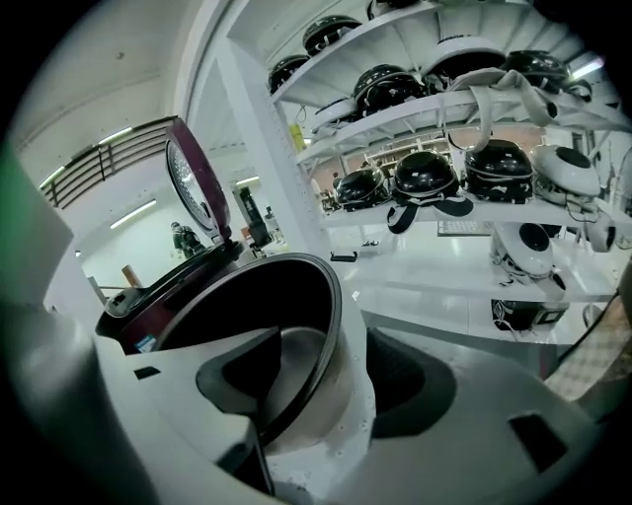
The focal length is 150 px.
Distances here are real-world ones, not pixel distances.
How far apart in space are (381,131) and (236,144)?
3.50m

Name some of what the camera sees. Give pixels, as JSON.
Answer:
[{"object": "pot wall", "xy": [346, 395]}]

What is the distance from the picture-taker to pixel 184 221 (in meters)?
2.95

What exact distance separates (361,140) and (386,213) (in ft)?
1.84

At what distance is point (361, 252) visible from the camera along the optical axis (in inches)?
30.00

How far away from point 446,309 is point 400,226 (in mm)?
467

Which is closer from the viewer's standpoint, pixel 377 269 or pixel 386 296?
pixel 386 296

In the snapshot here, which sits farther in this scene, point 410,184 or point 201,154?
point 410,184

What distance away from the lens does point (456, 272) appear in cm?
66.6

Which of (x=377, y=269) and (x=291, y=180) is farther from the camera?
(x=377, y=269)

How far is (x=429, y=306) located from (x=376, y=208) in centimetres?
59.3

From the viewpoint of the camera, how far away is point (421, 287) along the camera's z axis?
715 millimetres

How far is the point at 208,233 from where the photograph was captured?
0.36m

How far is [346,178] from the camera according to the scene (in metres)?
0.94

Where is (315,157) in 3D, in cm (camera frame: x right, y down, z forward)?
(-2.7, -58.8, 78.7)

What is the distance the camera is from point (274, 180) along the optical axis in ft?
2.70

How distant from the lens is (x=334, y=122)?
570 mm

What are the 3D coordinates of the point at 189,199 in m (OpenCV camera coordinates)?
(-0.381, -0.165, 0.336)
